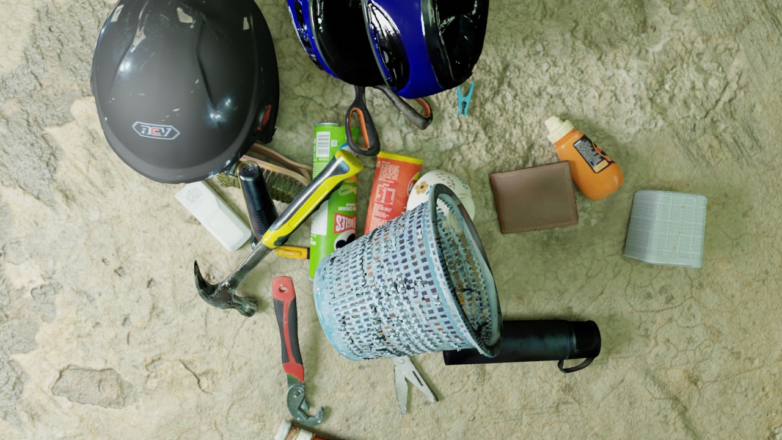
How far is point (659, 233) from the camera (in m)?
0.826
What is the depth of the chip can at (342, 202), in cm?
84.4
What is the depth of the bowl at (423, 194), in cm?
83.7
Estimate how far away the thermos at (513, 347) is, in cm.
89.5
